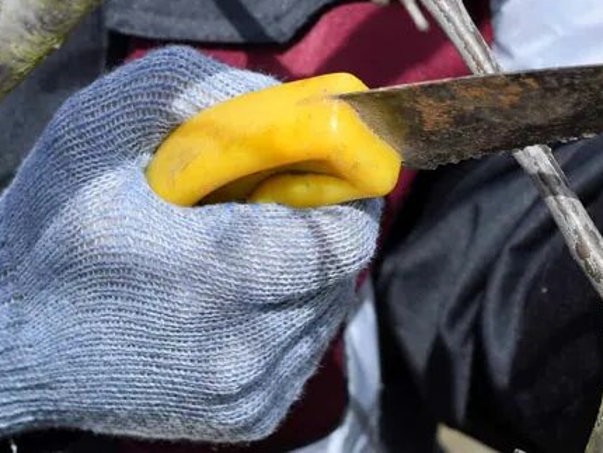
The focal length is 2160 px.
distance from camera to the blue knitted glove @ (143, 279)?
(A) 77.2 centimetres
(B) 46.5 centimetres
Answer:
(A)
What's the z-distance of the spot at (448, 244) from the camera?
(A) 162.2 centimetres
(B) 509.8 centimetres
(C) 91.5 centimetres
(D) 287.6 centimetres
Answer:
(C)
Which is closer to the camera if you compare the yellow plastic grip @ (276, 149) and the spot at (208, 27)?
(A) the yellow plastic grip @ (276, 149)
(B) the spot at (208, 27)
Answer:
(A)
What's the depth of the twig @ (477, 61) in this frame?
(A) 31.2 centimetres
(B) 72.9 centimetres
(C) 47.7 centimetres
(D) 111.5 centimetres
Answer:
(B)
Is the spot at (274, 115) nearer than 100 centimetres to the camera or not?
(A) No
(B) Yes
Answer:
(B)
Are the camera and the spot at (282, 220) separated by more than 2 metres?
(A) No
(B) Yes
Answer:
(A)
